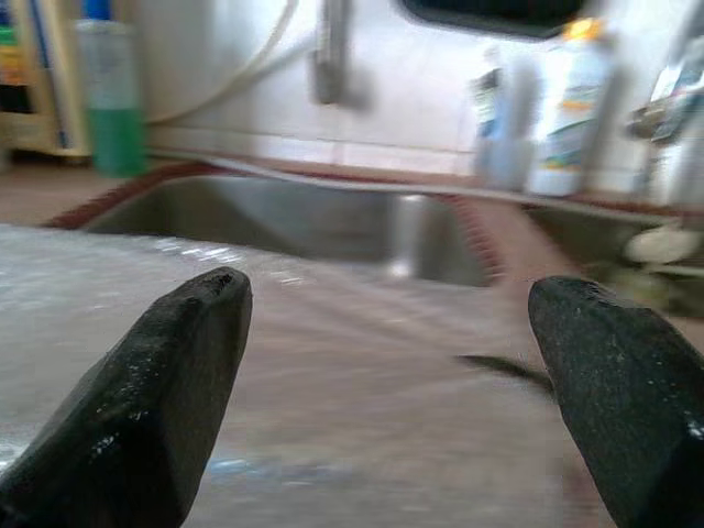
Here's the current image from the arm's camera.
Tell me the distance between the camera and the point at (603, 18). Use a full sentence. The point at (603, 18) lies at roughly 22.7 inches from the camera.
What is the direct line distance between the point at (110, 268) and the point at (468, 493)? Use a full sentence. Going straight from the point at (110, 268) to the point at (468, 493) covers 9.5 inches.
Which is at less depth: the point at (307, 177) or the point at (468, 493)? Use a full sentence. For the point at (307, 177) versus the point at (468, 493), closer to the camera is the point at (468, 493).
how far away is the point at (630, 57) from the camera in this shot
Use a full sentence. Measured from the camera, the point at (630, 57) is 23.4 inches away.
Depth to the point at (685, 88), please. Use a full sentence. Relative to the camera, the point at (685, 88) sits at a depth of 22.1 inches.
